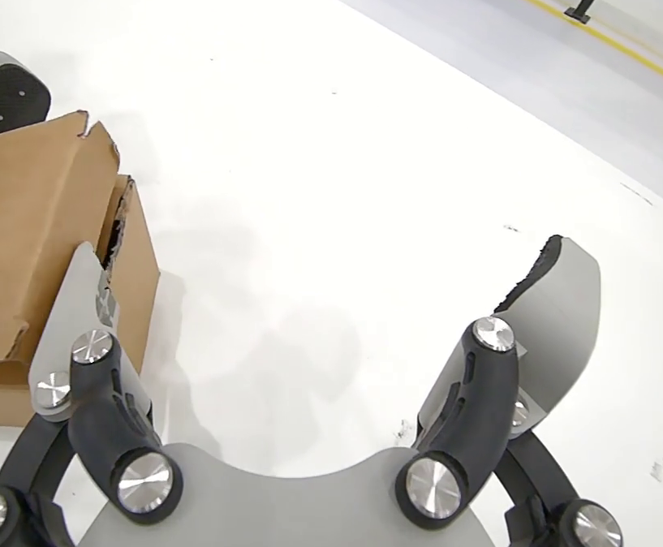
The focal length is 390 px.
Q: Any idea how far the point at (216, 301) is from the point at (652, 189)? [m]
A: Approx. 1.750 meters
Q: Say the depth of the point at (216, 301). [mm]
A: Approx. 215 millimeters
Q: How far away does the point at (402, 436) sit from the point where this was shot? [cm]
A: Approx. 20.5 centimeters
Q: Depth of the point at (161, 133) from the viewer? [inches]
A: Approx. 10.3 inches
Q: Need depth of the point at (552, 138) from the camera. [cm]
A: Approx. 35.2 centimeters
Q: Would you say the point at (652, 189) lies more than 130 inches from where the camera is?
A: No
